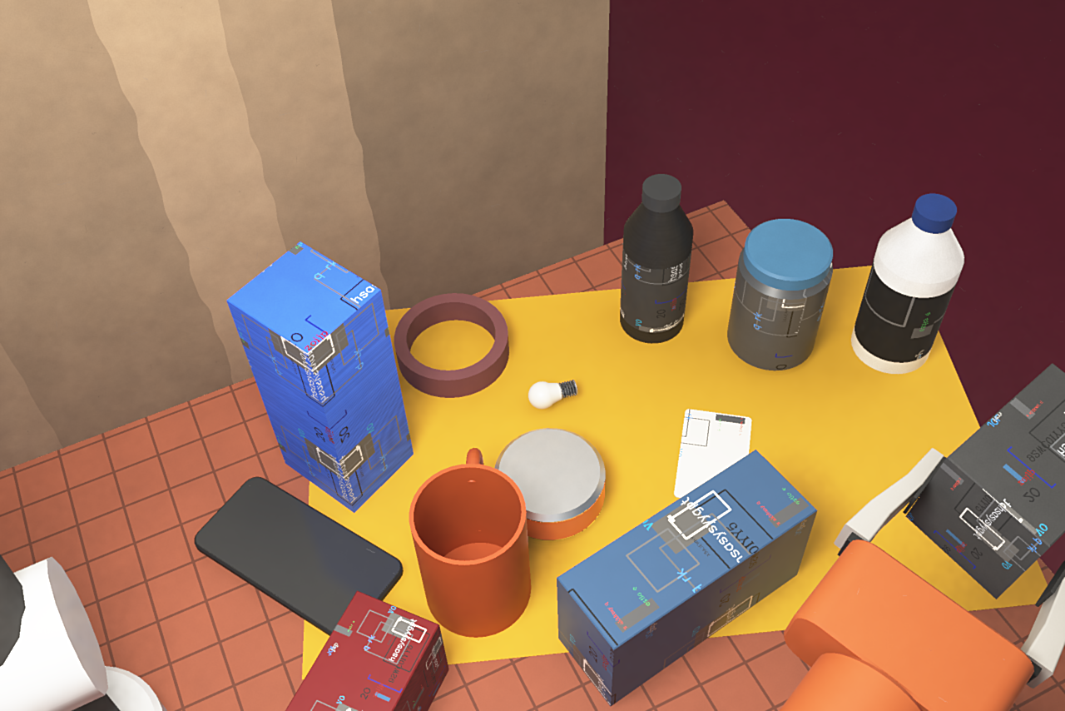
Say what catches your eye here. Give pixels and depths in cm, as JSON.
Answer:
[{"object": "phone", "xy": [295, 554], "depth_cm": 84.0}, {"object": "bottle", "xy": [908, 288], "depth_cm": 86.3}]

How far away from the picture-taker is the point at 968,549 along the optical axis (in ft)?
2.166

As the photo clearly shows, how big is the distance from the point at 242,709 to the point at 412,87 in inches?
25.28

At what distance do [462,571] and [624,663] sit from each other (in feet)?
0.395

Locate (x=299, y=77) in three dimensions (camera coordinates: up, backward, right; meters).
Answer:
(0.268, -1.077, -0.224)

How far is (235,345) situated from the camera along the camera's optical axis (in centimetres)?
129.1

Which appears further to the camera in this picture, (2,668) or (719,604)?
(719,604)

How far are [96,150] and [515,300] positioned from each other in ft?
1.355

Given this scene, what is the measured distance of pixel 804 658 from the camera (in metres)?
0.628

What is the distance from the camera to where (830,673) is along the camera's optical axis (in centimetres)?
57.8

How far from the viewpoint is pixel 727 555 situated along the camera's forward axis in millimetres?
734

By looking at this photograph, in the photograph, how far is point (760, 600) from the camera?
81.2 cm

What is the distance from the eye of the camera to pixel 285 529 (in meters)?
0.854

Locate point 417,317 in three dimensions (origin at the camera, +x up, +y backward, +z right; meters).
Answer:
(0.033, -0.968, -0.100)

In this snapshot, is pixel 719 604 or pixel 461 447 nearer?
pixel 719 604

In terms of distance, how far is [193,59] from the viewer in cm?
101.4

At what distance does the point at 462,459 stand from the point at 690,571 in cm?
24.1

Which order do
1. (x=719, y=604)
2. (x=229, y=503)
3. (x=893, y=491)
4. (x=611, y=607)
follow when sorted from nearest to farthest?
(x=893, y=491) → (x=611, y=607) → (x=719, y=604) → (x=229, y=503)
